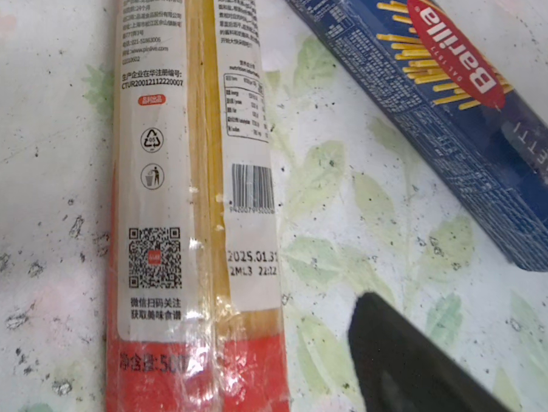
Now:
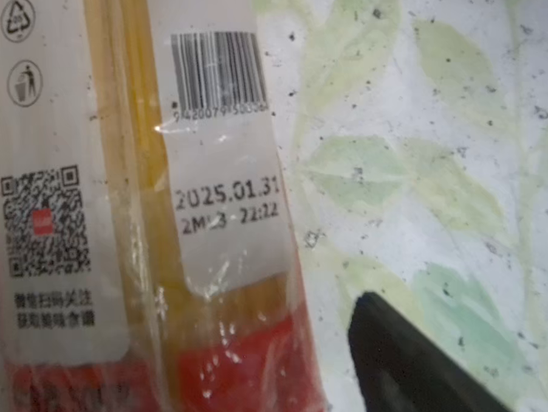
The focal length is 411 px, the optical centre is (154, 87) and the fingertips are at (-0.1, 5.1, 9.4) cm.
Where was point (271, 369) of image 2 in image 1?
[267, 363]
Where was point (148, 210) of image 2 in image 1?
[214, 259]
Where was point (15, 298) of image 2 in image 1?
[131, 300]
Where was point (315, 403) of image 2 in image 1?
[284, 394]
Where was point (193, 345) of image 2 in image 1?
[232, 339]
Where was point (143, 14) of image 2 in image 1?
[219, 150]
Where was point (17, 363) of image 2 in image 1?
[128, 340]
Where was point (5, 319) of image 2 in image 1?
[121, 313]
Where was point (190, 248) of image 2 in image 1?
[234, 284]
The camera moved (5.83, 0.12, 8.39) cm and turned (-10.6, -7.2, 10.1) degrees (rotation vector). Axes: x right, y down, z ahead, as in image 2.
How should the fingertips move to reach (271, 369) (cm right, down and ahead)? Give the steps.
Match in image 1: (267, 363)
Lens distortion: small, but non-square pixels can throw off triangulation
Depth ≈ 9.9 cm
Right of the camera ≈ 2.8 cm
Down from the camera ≈ 6.3 cm
Offset = (right, down, depth) - fingertips = (2.8, 6.3, 9.9) - (-0.1, 5.1, 9.4) = (2.9, 1.2, 0.5) cm
Between the fingers? maybe
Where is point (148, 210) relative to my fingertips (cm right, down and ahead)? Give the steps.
Match in image 1: (214, 259)
Lens distortion: small
With the camera's turn undone = (214, 259) rotated by (10.6, 7.2, -10.1) degrees = (285, 162)
Disparity in x = 285 - 148 = 137 px
Pixels from centre = 285 - 154 = 131 px
Depth = (focal length · move right - pixels from centre · move ahead) / disparity = (411 · 5.83 - 131 · 8.39) / 137 = (2396.13 - 1099.09) / 137 = 1297.04 / 137 = 9.5 cm
Right of the camera = (x - centre x) · depth / focal length = (148 - 154) · 9.5 / 411 = -0.1 cm
Down from the camera = (y - centre y) · depth / focal length = (210 - 87) · 9.5 / 411 = 2.8 cm
Offset = (right, down, depth) - fingertips = (-0.1, 2.8, 9.5) - (-0.1, 5.1, 9.4) = (0.0, -2.3, 0.1) cm
Between the fingers? no
